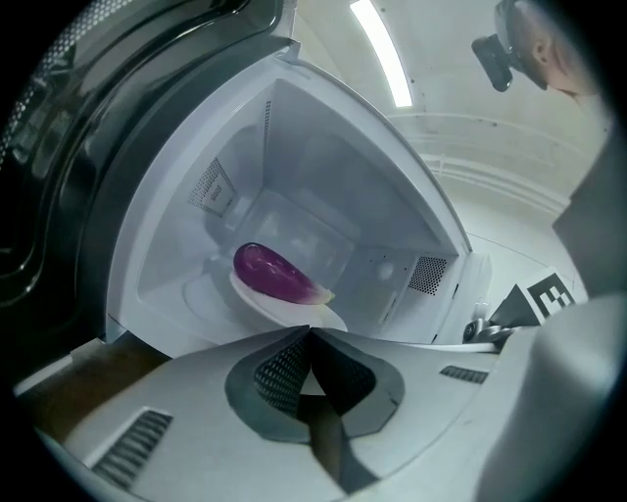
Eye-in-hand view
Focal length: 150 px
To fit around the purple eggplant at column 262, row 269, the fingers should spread 4.0 cm.
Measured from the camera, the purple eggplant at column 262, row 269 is 14.6 cm away.
